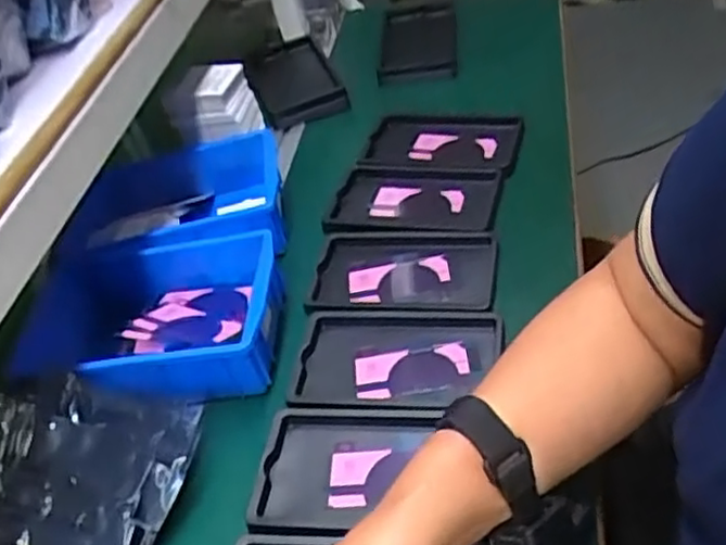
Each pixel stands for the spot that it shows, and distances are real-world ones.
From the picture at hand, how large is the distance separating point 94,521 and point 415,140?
47.4 cm

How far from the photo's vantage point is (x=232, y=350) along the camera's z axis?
0.545 m

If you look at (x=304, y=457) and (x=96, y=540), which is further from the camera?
(x=304, y=457)

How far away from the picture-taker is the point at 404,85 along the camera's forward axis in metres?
0.892

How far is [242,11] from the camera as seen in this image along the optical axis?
0.988 metres

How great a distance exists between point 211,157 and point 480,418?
1.548 ft

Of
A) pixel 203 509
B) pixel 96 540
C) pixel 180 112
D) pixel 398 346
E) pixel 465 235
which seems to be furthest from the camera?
pixel 180 112

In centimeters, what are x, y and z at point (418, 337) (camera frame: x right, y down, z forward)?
(4.5, 5.2, 59.8)

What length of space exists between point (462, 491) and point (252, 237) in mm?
337

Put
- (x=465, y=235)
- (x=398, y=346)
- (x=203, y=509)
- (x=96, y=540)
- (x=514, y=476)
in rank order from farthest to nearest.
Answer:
(x=465, y=235) > (x=398, y=346) > (x=203, y=509) > (x=96, y=540) > (x=514, y=476)

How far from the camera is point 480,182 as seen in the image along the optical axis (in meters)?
0.716

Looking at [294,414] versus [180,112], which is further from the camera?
[180,112]

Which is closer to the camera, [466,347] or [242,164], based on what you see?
[466,347]

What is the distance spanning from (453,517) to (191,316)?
0.326 m

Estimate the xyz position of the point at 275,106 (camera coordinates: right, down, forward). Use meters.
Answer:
(-0.101, -0.192, 0.870)

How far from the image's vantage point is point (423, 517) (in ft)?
1.171

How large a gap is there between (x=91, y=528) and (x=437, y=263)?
33.8 cm

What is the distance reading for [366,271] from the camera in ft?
2.165

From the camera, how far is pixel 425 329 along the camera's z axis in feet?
1.967

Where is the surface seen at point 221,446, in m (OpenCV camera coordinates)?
(-0.106, 0.131, 0.567)

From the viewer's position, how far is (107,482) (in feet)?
1.653

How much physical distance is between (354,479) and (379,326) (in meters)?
0.138

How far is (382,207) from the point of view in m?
0.728
